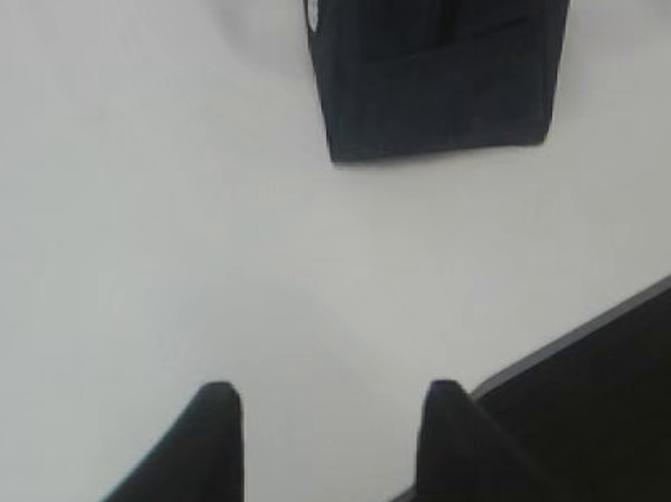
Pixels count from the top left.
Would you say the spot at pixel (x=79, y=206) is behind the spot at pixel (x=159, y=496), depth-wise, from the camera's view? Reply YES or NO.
YES
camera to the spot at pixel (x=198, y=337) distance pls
38.6 centimeters
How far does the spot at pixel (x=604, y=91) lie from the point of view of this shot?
45.4 centimeters
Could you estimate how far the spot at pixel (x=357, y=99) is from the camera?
40.0 centimeters
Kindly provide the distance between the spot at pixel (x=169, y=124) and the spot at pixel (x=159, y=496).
39.4 centimeters
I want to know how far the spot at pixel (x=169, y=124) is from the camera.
46.1 centimeters
